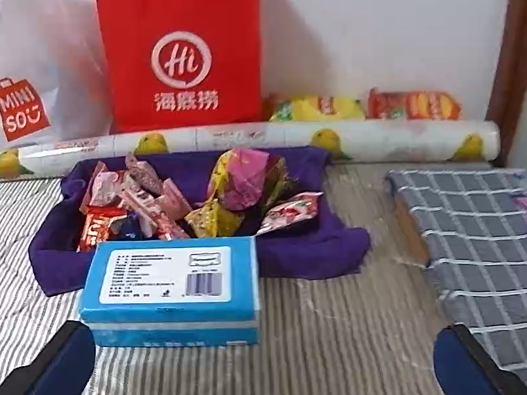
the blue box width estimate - 0.098 m
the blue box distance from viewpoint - 0.333 m
